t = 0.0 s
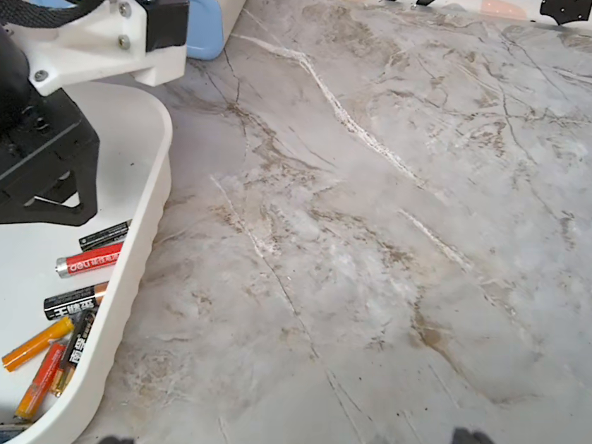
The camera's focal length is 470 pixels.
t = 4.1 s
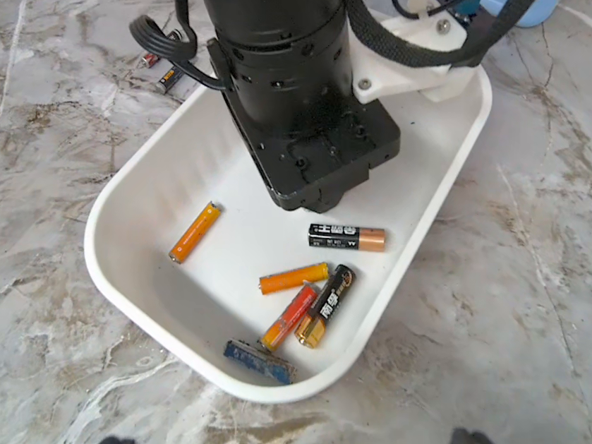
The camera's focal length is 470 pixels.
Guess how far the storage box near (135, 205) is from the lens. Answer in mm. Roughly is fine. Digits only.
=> 289
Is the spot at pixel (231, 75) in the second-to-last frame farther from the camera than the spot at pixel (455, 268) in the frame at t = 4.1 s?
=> Yep
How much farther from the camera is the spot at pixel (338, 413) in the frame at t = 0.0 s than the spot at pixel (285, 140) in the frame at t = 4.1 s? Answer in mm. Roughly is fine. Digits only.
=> 77
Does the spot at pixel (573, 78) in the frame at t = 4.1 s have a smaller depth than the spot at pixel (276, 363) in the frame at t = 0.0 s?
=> Nope
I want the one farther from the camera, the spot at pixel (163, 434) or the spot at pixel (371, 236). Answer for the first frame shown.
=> spot at pixel (371, 236)
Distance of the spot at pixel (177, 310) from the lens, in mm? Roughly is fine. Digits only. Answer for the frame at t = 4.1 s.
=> 300
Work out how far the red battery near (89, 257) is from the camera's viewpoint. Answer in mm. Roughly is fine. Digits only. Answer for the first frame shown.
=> 336
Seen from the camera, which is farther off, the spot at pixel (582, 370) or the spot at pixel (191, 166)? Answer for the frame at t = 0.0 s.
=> spot at pixel (191, 166)
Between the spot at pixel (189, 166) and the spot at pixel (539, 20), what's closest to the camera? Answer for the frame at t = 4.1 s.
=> spot at pixel (189, 166)
